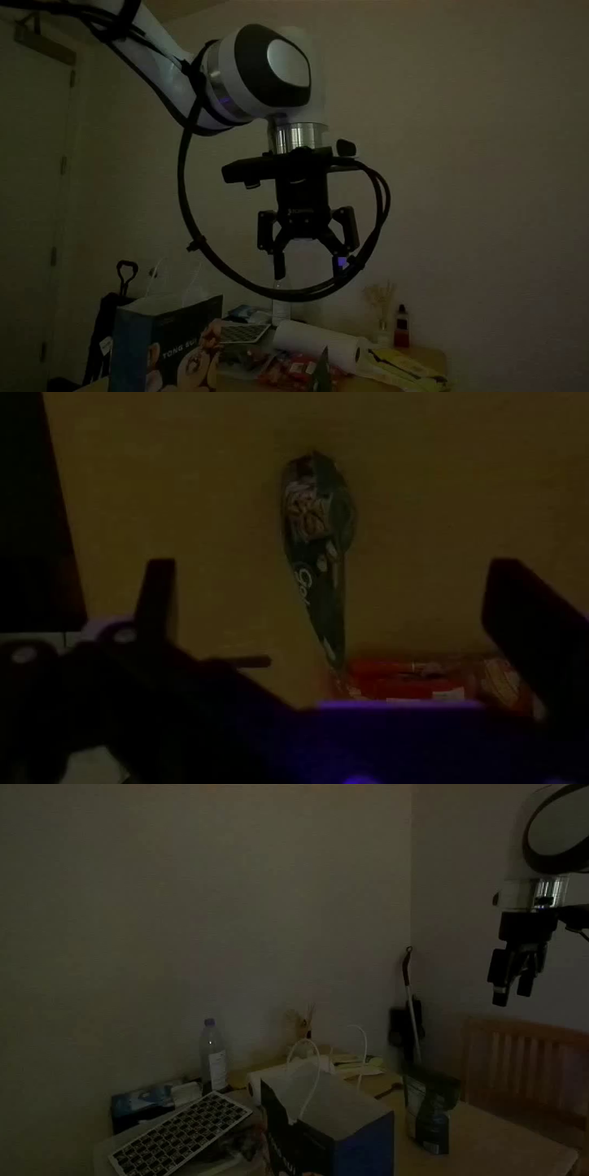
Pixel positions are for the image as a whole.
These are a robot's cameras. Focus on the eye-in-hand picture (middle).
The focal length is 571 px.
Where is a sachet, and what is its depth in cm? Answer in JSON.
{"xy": [315, 554], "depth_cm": 44.8}
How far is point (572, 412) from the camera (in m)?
0.502
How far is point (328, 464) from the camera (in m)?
0.510
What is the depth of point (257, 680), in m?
0.658
